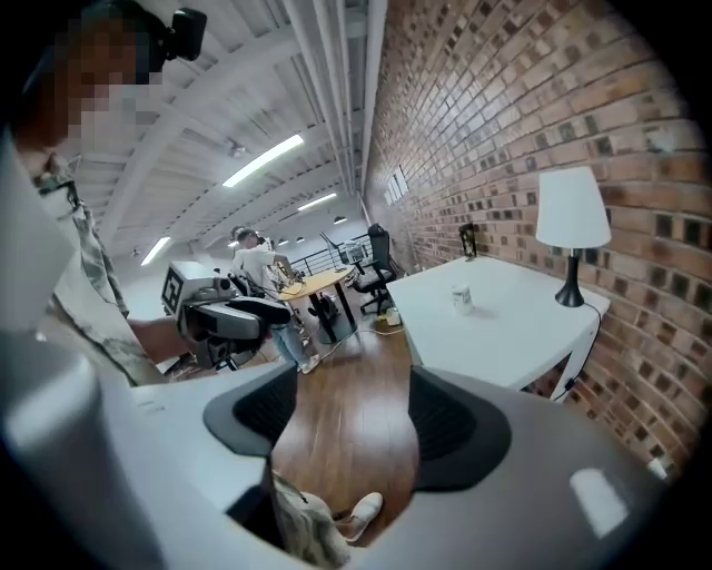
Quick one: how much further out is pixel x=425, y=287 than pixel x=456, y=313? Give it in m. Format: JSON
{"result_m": 0.28}
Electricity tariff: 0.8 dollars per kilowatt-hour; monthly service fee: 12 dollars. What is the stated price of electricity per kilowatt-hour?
The stated price of electricity is 0.8 dollars per kilowatt-hour.
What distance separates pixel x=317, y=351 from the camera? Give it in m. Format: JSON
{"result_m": 2.02}
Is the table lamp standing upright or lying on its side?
The table lamp is standing upright.
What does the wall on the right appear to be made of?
The wall on the right appears to be made of brick.
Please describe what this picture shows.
The picture is a wide-angle view past the dark jaws of a gripper into an indoor workspace, with a white table and lamp beside a wall on the right, a person holding a device on the left, and another person near a table in the background.
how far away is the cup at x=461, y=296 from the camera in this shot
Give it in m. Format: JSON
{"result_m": 0.48}
